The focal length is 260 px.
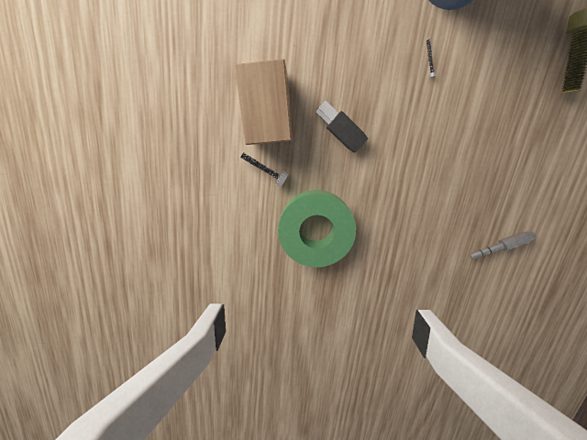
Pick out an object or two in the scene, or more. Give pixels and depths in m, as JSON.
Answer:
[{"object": "block", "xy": [264, 102], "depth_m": 0.182}, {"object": "plug", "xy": [342, 127], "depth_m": 0.211}, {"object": "bolt", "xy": [266, 169], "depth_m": 0.226}]

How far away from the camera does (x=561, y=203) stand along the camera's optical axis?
0.24m

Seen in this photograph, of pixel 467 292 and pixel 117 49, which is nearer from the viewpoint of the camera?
pixel 117 49

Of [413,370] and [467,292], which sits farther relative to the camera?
[413,370]

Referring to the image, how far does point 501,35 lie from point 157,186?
31.5 centimetres

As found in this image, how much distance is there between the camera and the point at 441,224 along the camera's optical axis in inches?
9.66

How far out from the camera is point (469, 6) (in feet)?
0.64

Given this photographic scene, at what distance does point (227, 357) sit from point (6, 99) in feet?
1.07

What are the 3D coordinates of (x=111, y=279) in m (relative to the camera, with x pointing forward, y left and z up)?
(0.273, 0.194, -0.063)

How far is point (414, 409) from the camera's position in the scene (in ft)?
1.03

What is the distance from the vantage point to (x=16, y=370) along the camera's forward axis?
31.4 cm

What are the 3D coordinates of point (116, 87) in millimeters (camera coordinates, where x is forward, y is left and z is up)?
(218, 151, 113)

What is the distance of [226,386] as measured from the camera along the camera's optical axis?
0.31 meters

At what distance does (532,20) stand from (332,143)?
0.571 ft

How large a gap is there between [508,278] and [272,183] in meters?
0.26

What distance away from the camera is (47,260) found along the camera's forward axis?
269mm

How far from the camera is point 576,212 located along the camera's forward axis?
23.8 cm

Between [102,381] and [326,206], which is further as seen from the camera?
[102,381]
